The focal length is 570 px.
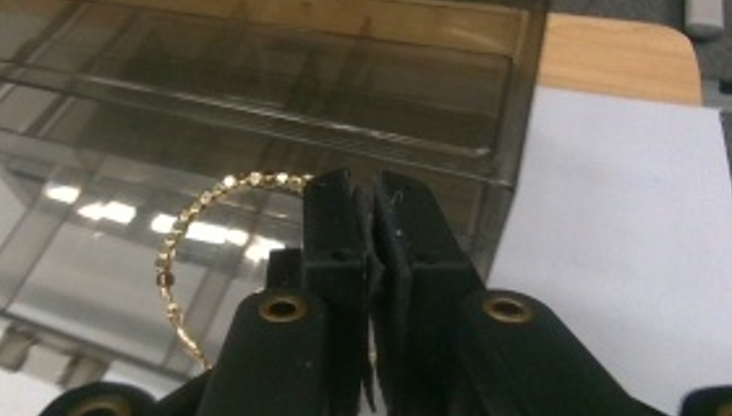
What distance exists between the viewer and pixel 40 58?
256 millimetres

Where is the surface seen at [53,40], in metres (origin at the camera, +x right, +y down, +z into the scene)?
(-0.155, -0.083, 0.264)

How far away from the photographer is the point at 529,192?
0.957 ft

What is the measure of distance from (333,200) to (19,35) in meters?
0.225

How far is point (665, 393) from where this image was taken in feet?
0.759

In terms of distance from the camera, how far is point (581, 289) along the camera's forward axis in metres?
0.262

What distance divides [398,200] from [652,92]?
0.302 metres

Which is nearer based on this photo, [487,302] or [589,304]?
[487,302]

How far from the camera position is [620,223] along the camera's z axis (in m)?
0.281

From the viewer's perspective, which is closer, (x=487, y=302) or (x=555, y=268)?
(x=487, y=302)

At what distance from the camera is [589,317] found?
253 millimetres

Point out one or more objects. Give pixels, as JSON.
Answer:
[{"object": "smoke-tinted clear plastic organiser box", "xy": [275, 48]}, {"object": "gold bead chain", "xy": [186, 257]}]

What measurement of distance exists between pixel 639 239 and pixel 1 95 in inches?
11.38

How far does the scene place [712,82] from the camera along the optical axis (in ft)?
3.793

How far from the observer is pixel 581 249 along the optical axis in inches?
10.73

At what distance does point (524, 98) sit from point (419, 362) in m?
0.119

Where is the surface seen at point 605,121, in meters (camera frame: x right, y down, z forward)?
(0.127, -0.047, 0.317)

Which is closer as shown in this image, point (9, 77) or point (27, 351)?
point (27, 351)
